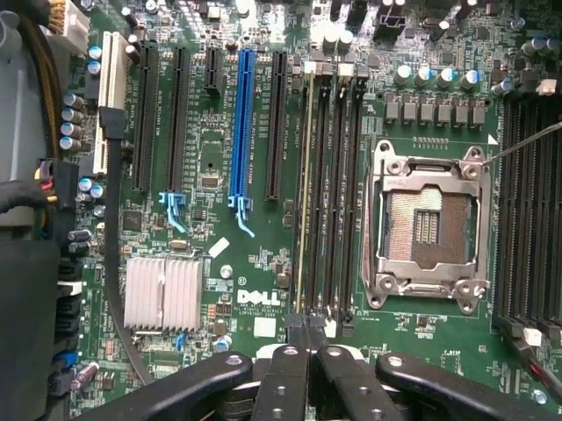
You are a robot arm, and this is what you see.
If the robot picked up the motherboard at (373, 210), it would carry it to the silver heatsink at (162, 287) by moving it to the left in the frame.
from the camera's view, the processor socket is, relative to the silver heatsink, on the right.
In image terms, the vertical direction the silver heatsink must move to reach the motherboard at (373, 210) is up.
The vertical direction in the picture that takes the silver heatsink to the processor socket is up.
